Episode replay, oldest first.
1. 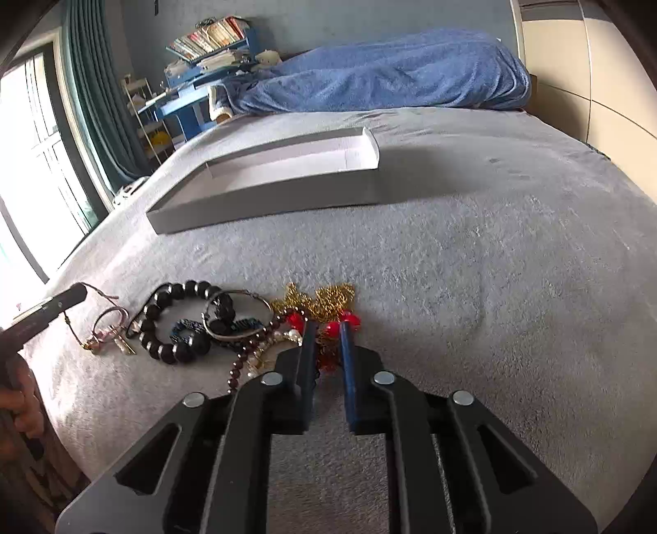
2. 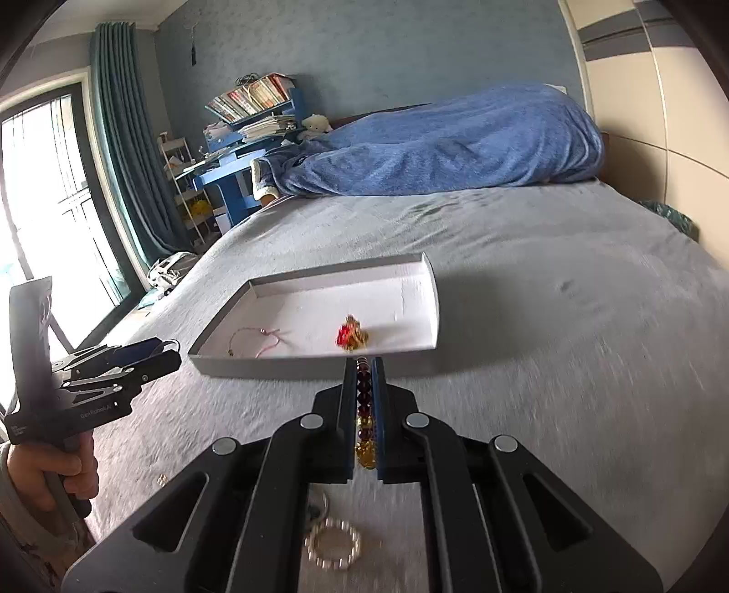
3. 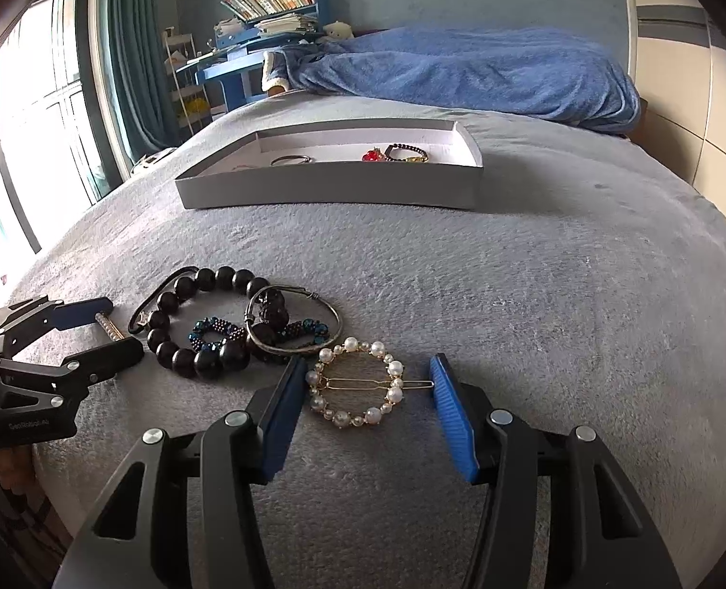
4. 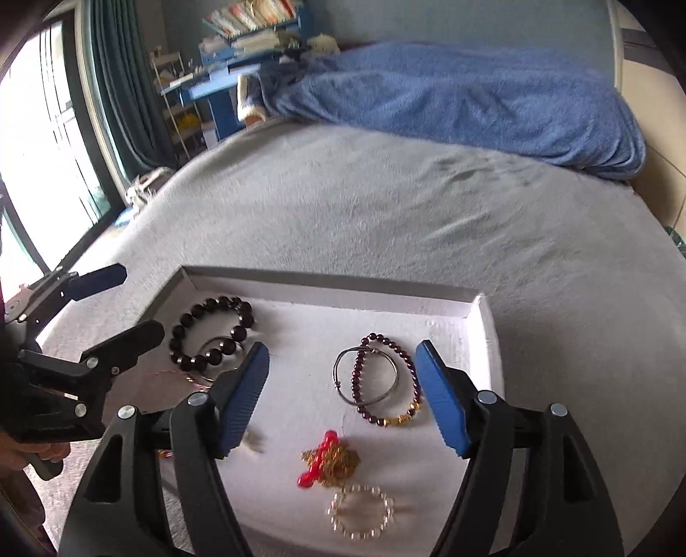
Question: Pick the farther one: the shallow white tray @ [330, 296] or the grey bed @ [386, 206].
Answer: the grey bed

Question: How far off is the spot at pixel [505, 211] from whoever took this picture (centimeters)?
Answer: around 32.3 cm

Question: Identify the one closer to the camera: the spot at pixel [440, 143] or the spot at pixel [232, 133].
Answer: the spot at pixel [440, 143]

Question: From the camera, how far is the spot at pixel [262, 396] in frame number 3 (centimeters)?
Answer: around 8.5 cm

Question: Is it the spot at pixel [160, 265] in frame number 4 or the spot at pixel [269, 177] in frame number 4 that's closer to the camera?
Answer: the spot at pixel [160, 265] in frame number 4

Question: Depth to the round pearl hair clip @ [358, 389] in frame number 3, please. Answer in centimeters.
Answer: around 11.2 cm

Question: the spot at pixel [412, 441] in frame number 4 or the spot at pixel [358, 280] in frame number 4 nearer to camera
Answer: the spot at pixel [412, 441] in frame number 4

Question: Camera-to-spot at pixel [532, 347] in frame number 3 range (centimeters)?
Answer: around 12.1 cm

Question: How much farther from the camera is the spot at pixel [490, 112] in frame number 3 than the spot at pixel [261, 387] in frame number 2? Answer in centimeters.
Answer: 34.9 cm

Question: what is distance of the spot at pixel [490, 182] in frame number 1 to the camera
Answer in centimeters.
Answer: around 24.3 cm

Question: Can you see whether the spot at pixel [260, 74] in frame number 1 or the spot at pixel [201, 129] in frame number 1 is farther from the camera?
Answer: the spot at pixel [201, 129] in frame number 1

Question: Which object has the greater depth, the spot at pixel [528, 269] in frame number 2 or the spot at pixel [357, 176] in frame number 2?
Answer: the spot at pixel [357, 176] in frame number 2

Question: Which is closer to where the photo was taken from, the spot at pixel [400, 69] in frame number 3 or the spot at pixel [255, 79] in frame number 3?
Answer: the spot at pixel [400, 69] in frame number 3

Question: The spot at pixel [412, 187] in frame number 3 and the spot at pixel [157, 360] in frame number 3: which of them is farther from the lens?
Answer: the spot at pixel [412, 187] in frame number 3

